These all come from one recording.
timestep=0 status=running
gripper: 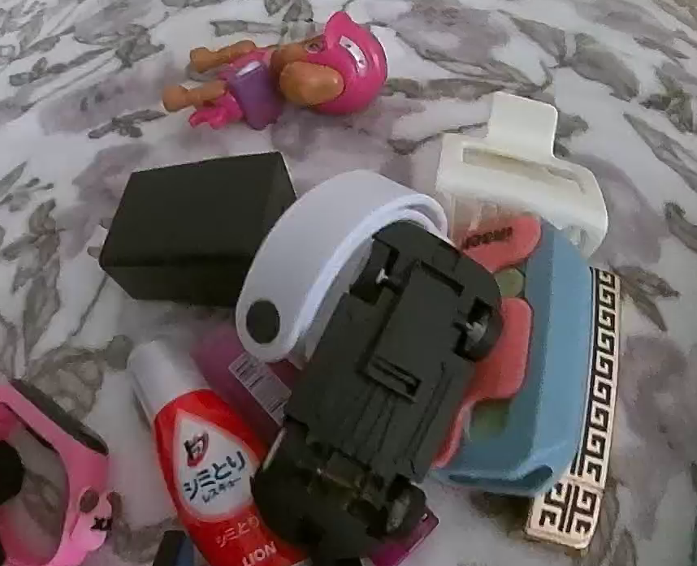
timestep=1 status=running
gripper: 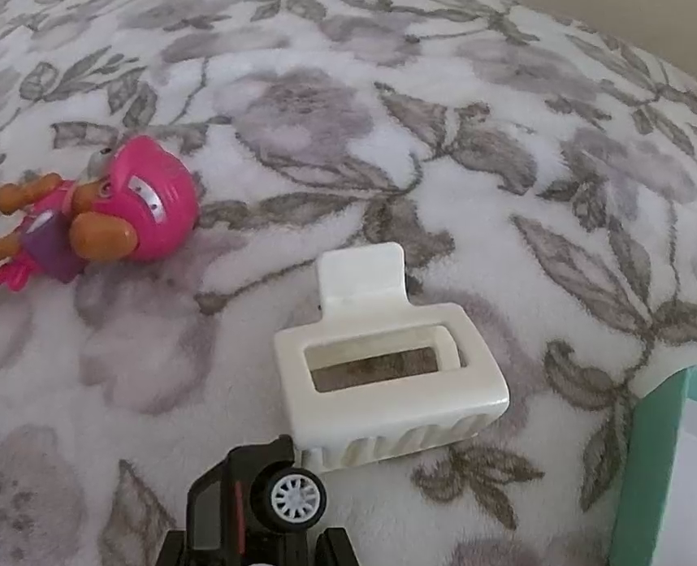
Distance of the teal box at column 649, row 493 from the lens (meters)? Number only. 0.103
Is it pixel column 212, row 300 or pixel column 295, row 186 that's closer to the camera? pixel column 212, row 300
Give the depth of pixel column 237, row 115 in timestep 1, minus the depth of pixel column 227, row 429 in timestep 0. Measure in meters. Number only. 0.088
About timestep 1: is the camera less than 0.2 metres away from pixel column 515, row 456 Yes.
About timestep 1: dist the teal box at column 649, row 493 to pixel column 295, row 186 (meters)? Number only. 0.148
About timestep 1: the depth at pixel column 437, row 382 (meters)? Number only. 0.110
